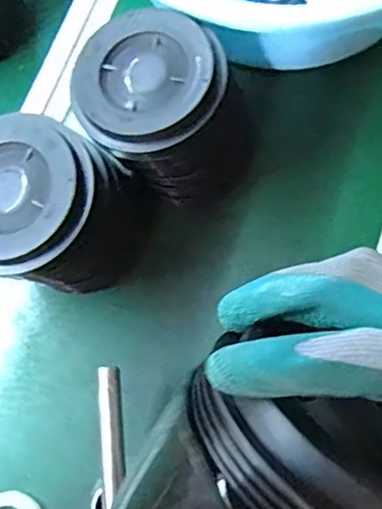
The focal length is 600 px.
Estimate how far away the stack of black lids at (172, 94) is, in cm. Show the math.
Edges: (87, 41), (247, 168)
True size ~ 17.6 cm
Size in pixels = sqrt((247 - 87)**2 + (168 - 41)**2) = 204 px
Distance from the camera = focal length * true size / size in pixels = 600 * 17.6 / 204 = 51.8 cm
